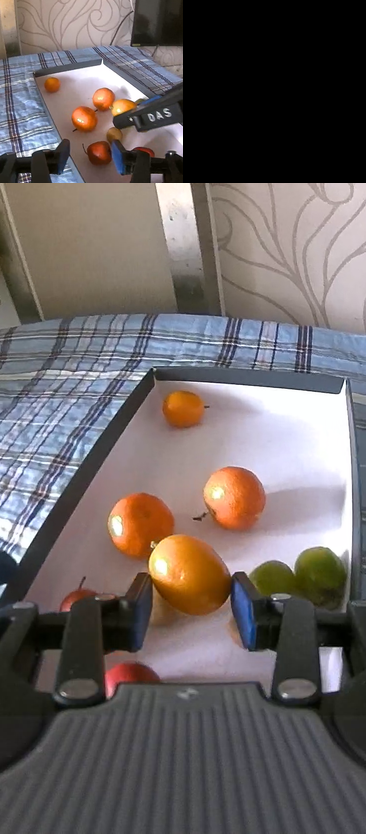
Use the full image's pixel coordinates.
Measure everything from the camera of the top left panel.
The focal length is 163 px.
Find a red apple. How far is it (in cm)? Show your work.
Pixel: (99, 153)
Endpoints: (97, 141), (100, 165)
Apparent span = √((100 − 97)² + (165 − 141)²) = 24 px
Real span ≈ 3.0 cm
Depth = focal length × real span / apparent span = 163 × 3.0 / 24 = 20.4 cm
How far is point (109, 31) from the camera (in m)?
0.675
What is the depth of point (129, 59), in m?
0.499
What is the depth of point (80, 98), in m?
0.322
